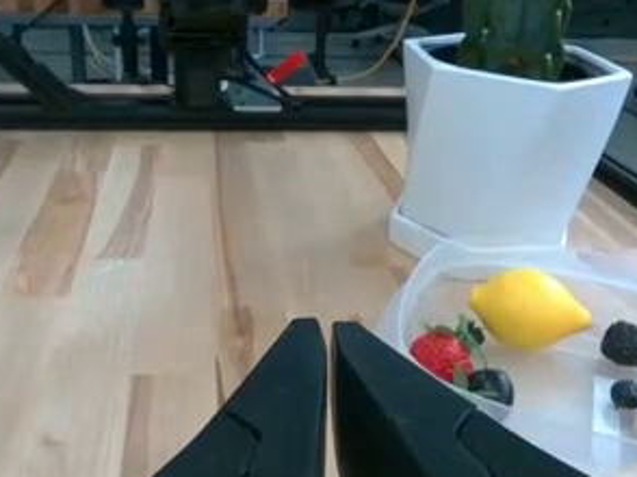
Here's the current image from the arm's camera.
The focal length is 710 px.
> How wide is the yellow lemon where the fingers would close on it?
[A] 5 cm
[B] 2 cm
A
